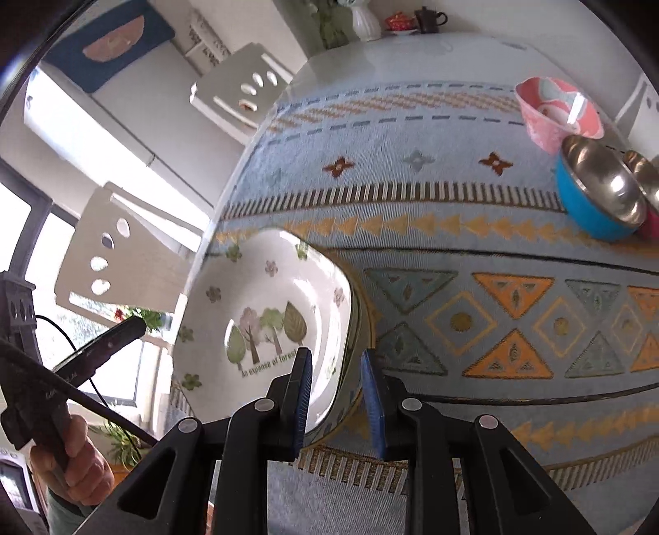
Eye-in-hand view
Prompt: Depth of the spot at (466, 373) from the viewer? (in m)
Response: Roughly 0.175m

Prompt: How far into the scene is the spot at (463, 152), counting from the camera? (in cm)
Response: Roughly 24.6cm

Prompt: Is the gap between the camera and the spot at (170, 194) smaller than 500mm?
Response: No

